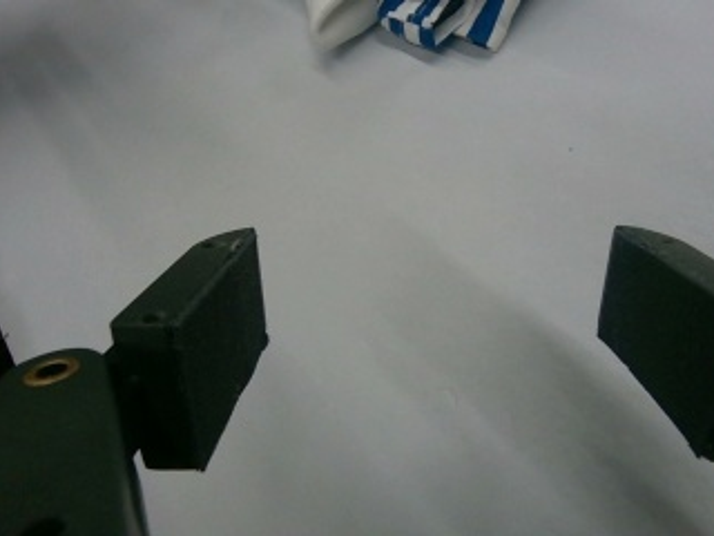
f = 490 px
### How much more remote from the camera is the point at [208, 195] than the point at [527, 148]? (in inches) Roughly is fine.
Roughly 2 inches.

### How much more remote from the camera is the point at [333, 56] than the point at [594, 383]? (in inches) Roughly is fine.
Roughly 4 inches.

### How much more remote from the camera is the point at [215, 206] than the point at [440, 246]? (in inches) Roughly is fine.
Roughly 2 inches.

### So how far away from us is the point at [139, 152] in this picture? (in inches) Roughly is fine.
9 inches from the camera.

### Not the pixel distance, the real one: how far is the point at [594, 383] from the point at [333, 56]? (in inches) Roughly is fine.
The distance is about 7 inches.

### How far would I have to move to get from the point at [139, 152] to the point at [440, 246] in a straight line? (in inches) Roughly is fine.
Approximately 6 inches.

